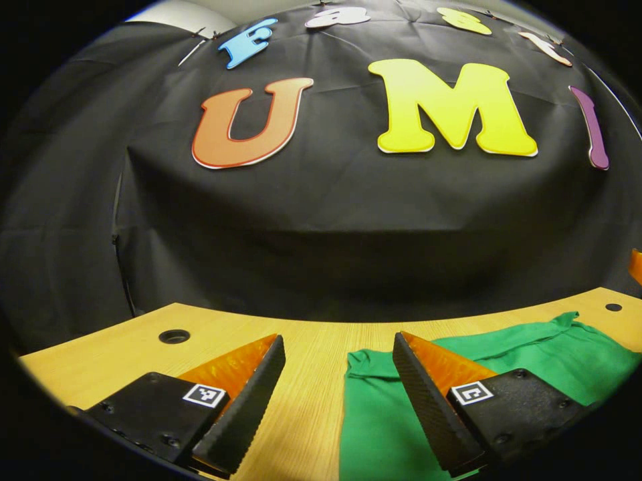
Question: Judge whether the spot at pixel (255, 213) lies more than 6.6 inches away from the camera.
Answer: yes

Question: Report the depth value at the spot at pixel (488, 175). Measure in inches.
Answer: 12.3 inches

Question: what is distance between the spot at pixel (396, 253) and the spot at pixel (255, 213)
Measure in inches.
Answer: 11.1 inches

